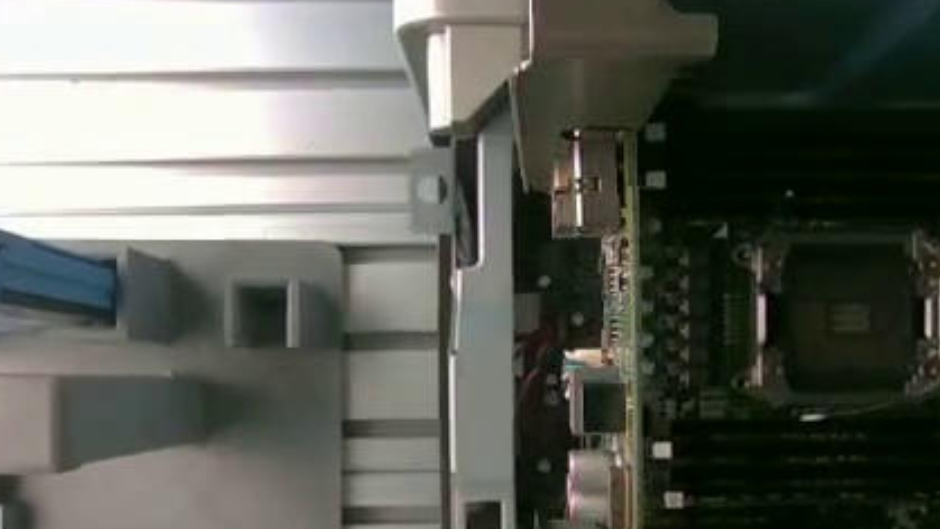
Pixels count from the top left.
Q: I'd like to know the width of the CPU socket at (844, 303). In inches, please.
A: 3.2in
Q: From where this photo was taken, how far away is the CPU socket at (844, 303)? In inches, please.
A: 15.3in
